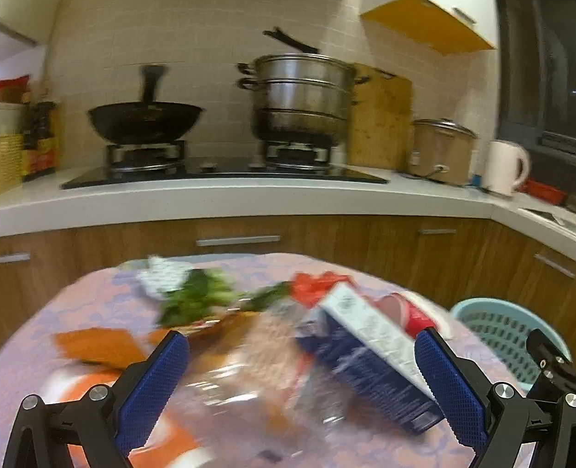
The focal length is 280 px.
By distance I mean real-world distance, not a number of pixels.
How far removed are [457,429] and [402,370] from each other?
0.107 meters

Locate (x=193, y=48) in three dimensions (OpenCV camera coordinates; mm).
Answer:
(-336, -656, 798)

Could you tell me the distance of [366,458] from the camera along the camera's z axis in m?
0.149

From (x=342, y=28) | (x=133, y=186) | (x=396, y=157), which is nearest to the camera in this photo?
(x=133, y=186)

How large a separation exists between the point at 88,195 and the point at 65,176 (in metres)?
0.395

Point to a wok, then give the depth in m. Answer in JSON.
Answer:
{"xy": [144, 122], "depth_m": 0.512}

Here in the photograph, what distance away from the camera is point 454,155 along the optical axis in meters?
0.866

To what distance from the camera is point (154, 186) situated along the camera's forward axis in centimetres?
42.0

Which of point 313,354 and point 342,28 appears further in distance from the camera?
point 342,28

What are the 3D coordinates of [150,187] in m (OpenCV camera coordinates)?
(-0.219, -0.076, 0.409)

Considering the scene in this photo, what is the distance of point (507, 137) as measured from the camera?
1.087 metres

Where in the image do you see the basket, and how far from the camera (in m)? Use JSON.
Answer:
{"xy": [505, 331], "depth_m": 0.444}

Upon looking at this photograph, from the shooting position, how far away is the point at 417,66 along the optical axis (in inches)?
42.40

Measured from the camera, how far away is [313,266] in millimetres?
421

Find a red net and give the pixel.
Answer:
(317,283)

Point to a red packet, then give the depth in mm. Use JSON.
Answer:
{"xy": [404, 310], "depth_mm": 257}

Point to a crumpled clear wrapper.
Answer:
[266, 363]

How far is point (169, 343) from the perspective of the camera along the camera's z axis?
0.096 m

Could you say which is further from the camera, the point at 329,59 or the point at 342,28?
the point at 342,28

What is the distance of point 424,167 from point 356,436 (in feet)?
3.202

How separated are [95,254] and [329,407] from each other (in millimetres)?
440

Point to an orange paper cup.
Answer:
(169, 455)

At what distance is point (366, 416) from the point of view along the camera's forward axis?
18.7cm
